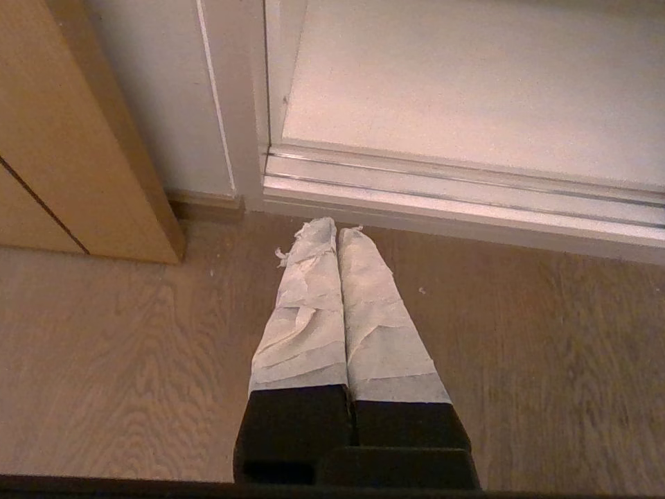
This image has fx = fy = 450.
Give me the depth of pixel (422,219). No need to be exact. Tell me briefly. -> Around 79 centimetres.
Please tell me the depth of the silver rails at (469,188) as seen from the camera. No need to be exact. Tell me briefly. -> Maybe 78 centimetres.
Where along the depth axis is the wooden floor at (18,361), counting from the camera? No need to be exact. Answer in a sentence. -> The camera is 65 centimetres from the wooden floor at (18,361).
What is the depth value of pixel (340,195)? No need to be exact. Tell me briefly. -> About 76 centimetres.
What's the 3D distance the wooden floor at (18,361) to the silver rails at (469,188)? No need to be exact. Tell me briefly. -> Straight line: 78 centimetres.
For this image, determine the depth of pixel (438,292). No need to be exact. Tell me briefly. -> Close to 77 centimetres.
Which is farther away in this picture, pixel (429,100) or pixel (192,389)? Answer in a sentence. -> My answer is pixel (429,100).
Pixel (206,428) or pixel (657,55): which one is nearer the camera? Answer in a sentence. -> Pixel (206,428) sits closer.
